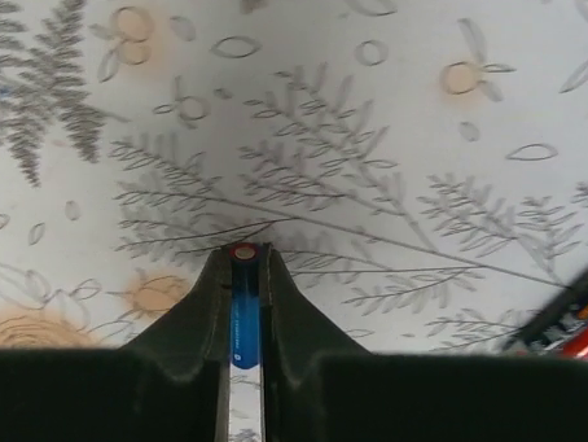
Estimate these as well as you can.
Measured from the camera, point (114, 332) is 168 millimeters away.
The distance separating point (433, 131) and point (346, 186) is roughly 26 millimeters.
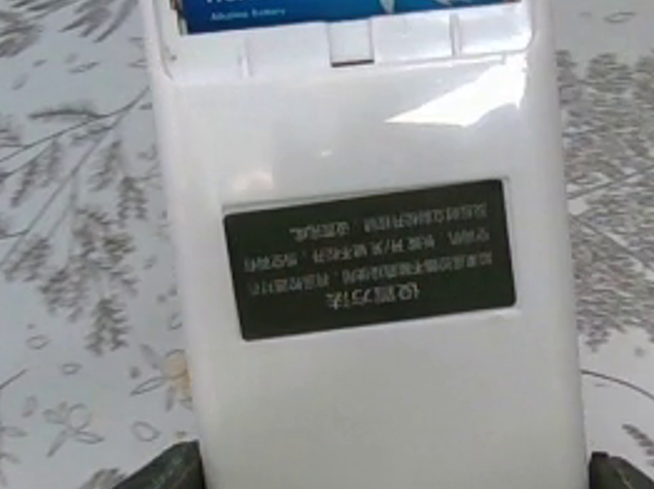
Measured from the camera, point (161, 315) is 310 millimeters away.
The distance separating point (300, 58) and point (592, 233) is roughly 166 millimeters.
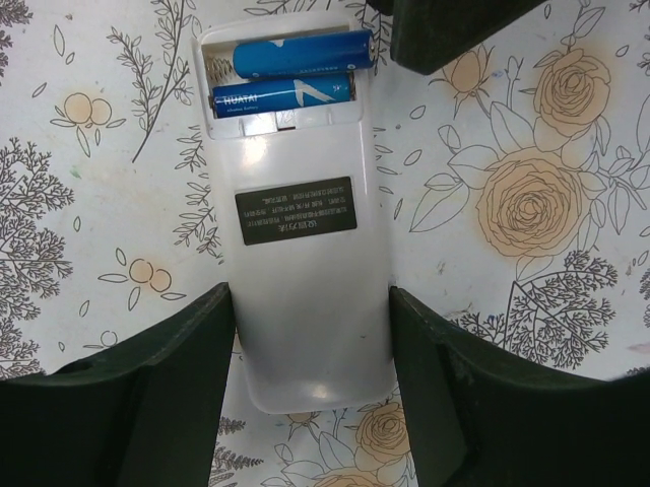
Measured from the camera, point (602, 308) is 154 millimeters away.
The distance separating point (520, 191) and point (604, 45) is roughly 55 millimeters.
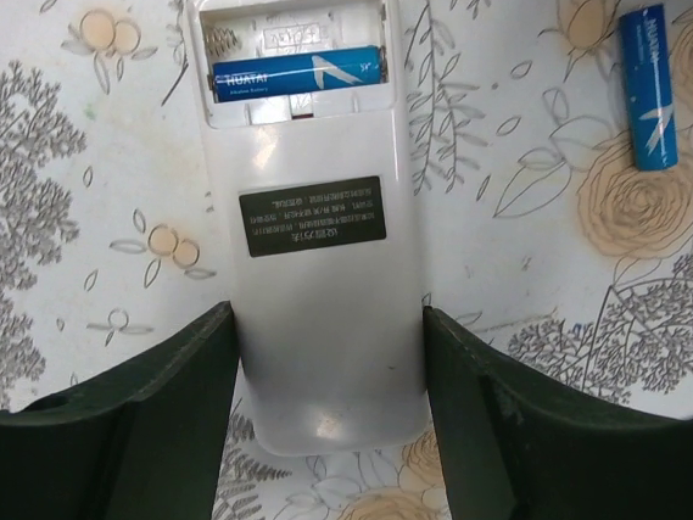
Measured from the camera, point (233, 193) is 125 millimeters away.
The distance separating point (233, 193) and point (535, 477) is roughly 95 millimeters.
